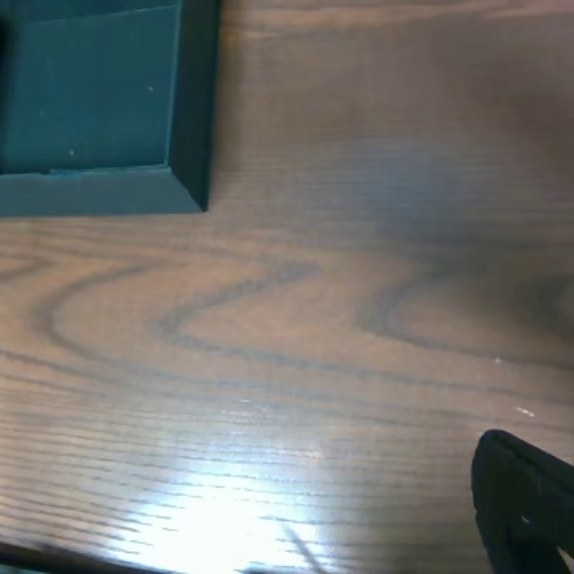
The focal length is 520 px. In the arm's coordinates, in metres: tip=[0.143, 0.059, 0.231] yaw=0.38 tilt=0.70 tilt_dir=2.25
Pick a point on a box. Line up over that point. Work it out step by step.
Box: pixel (61, 121)
Going straight down, the gripper lands at: (308, 428)
Offset right in the image ≈ -0.189 m
Offset up in the image ≈ 0.236 m
Image right, in the arm's axes = (cos(yaw), sin(yaw)) = (cos(0.38), sin(0.38)) = (0.929, 0.371)
Image up, in the arm's axes = (-sin(yaw), cos(yaw)) = (-0.371, 0.929)
Move = offset right · image right + offset up · image up = -0.189 · (0.929, 0.371) + 0.236 · (-0.371, 0.929) = (-0.263, 0.149) m
New position = tip + move = (0.143, 0.059) + (-0.263, 0.149) = (-0.120, 0.208) m
Distance to move = √((-0.263)² + 0.149²) = 0.302 m
Lined up before the move (within 0.02 m)? 0.302 ≥ 0.02, so no
